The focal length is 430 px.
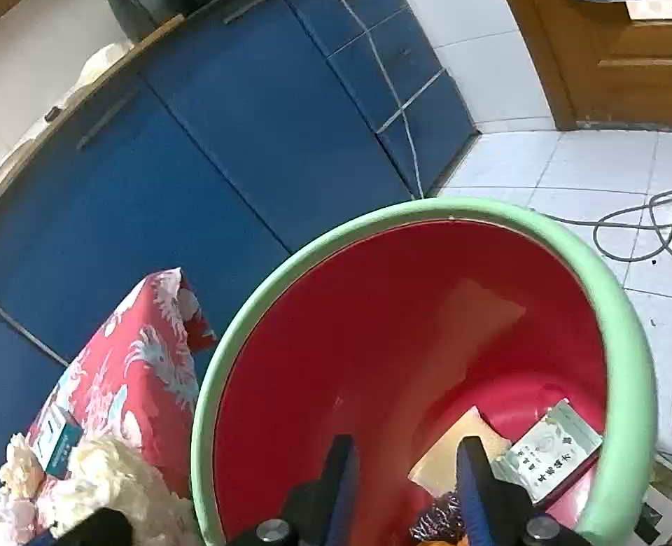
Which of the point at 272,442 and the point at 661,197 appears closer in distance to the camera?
the point at 272,442

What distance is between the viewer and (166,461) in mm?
231

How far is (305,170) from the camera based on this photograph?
37.76 inches

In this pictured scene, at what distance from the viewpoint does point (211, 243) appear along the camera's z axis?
834mm

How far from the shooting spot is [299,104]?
0.93 metres

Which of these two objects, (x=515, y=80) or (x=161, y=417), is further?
(x=515, y=80)

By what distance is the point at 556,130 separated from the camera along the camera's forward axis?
1.15 m

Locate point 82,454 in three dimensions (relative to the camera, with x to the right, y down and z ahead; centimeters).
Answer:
(-10.6, 6.7, 14.1)

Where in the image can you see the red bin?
(551, 309)

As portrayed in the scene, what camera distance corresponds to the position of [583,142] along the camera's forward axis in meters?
1.05

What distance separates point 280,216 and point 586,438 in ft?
2.51

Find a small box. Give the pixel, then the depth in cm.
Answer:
[553, 452], 29.8 cm

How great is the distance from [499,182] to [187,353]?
1.00m

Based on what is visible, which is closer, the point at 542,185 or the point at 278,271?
the point at 278,271

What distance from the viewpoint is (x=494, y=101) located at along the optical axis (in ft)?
4.01

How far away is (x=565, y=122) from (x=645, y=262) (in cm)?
59.0

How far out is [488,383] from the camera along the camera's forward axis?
1.220ft

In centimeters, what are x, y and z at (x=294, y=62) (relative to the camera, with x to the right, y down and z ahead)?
(-11.0, -48.1, 89.9)

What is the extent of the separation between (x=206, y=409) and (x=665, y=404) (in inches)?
25.84
